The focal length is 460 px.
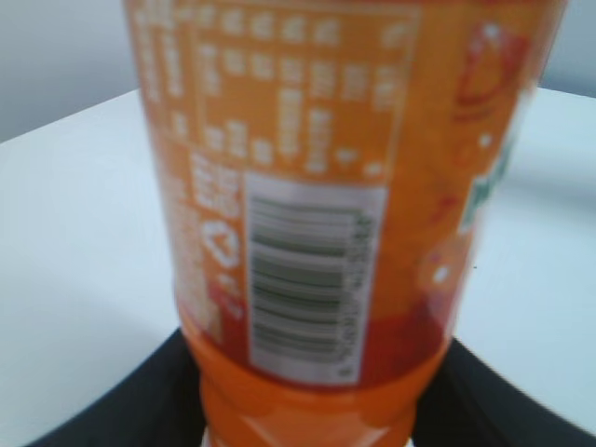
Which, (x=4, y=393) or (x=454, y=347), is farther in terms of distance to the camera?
(x=4, y=393)

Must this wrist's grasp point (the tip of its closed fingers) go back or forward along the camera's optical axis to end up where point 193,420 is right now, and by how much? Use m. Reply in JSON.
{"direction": "back", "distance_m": 0.025}

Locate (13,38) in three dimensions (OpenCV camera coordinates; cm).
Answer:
(-26.8, -16.0, 42.9)

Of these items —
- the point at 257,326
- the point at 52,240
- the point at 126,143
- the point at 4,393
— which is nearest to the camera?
the point at 257,326

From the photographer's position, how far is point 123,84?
539 millimetres

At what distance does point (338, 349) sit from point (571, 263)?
0.847 ft

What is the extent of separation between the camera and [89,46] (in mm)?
491

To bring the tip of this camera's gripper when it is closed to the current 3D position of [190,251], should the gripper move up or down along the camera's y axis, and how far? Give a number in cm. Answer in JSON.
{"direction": "up", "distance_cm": 2.6}

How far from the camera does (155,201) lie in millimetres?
317

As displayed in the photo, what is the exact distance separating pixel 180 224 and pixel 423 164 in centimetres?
3.6

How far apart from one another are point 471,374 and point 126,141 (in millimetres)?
357

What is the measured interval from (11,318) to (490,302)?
24.5cm

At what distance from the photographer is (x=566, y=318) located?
0.772ft

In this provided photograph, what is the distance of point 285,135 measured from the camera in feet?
0.155

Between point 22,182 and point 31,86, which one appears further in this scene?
point 31,86

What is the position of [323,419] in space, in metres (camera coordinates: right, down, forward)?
(0.003, 0.031, 0.069)

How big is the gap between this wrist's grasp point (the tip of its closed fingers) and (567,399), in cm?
14.7

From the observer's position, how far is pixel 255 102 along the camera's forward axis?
0.153 feet

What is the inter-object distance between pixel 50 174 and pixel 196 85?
0.334 meters

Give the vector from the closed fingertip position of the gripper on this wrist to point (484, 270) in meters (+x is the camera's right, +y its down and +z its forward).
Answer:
(0.103, 0.002, 0.142)

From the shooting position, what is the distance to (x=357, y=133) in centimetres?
4.6

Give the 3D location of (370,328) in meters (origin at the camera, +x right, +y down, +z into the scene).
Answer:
(0.009, 0.016, 0.061)

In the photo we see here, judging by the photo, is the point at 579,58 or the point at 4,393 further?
the point at 579,58

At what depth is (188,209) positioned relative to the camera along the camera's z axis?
6.2cm

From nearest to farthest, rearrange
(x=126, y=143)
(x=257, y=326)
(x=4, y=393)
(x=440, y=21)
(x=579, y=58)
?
(x=440, y=21) < (x=257, y=326) < (x=4, y=393) < (x=126, y=143) < (x=579, y=58)

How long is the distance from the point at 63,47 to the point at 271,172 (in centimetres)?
50.9

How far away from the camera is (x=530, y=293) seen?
0.817 ft
